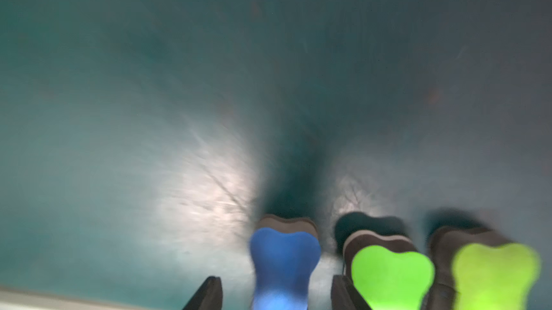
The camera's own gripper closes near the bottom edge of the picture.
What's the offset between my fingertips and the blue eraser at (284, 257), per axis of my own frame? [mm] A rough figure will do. right by 4; up by 0; forward by 19
